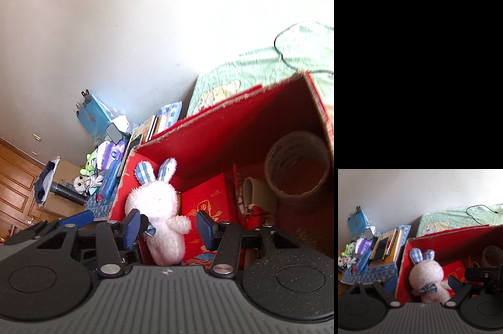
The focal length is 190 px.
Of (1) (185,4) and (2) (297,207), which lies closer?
(2) (297,207)

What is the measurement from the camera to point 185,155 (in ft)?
0.968

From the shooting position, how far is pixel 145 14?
434 mm

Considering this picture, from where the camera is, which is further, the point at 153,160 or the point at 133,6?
the point at 133,6

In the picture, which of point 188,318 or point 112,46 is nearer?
point 188,318

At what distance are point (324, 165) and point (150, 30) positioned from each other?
577 mm

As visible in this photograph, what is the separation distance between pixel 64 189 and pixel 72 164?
0.325 metres

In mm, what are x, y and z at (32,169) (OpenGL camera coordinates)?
(-1789, -28, -2087)

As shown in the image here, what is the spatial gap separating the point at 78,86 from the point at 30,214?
200.2 centimetres

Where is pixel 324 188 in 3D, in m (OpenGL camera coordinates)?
(0.156, -0.022, -0.141)

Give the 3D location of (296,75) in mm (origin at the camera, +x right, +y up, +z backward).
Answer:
(121, 86, -134)

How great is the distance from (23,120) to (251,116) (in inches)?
65.02

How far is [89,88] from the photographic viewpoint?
775 mm

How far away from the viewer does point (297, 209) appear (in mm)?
173

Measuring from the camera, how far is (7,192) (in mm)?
1766

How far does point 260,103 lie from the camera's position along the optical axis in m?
0.177

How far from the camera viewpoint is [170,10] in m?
0.407

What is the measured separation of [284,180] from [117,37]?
0.634 meters

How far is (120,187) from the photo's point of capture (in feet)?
0.970

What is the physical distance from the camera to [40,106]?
976mm

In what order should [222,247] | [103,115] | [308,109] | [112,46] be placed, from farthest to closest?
[103,115] > [112,46] > [308,109] > [222,247]

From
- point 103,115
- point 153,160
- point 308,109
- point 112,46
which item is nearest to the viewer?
point 308,109

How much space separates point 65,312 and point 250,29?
2.013 ft
